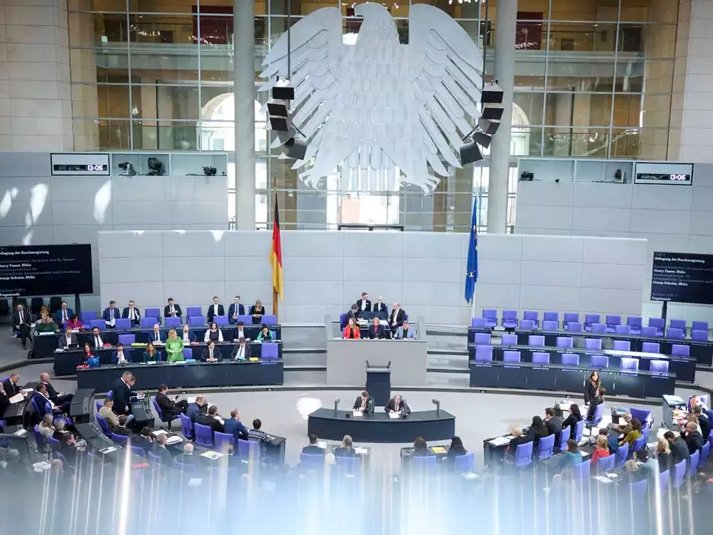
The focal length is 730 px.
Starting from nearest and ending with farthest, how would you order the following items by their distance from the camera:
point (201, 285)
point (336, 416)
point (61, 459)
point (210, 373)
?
point (61, 459) → point (336, 416) → point (210, 373) → point (201, 285)

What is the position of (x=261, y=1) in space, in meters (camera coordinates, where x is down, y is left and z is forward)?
(-7.41, 2.64, 20.56)

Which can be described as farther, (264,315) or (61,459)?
(264,315)

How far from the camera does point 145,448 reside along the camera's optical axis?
10049 millimetres

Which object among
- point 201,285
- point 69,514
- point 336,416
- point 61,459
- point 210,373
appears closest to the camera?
point 69,514

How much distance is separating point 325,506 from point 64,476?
309cm

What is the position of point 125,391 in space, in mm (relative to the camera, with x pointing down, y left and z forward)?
(2031, 3796, 12224)

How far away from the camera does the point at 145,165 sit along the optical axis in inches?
814

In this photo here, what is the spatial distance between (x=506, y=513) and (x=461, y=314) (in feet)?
34.9

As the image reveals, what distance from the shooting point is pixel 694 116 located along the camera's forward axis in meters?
19.7

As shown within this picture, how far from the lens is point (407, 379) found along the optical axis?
14716 millimetres

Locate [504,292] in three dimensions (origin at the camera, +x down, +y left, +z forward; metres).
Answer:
(0.63, -3.72, 18.38)

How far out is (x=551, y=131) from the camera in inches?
833

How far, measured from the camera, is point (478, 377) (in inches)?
577

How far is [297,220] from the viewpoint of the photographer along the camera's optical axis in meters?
21.6

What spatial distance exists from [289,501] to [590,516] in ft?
11.2

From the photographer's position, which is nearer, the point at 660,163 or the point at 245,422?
the point at 245,422

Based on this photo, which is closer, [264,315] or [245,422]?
[245,422]

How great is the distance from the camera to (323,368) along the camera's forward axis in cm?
1581

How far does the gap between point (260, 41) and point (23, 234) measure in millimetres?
8254

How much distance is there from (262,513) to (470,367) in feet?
26.0

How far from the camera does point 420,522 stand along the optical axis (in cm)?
707

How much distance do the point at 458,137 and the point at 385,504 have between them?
11628 millimetres
